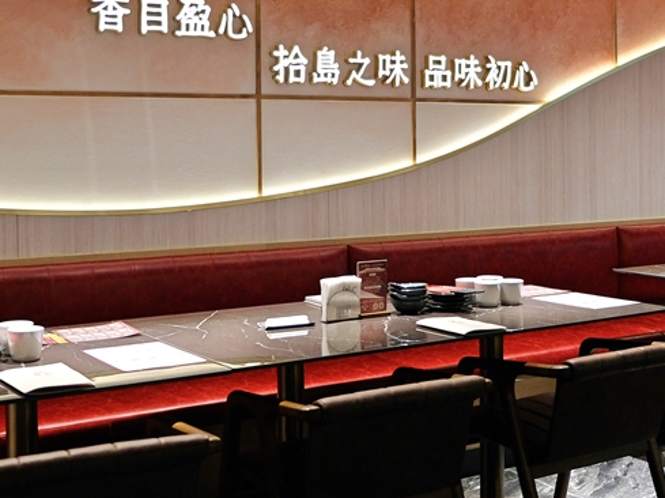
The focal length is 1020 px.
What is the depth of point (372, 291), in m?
3.111
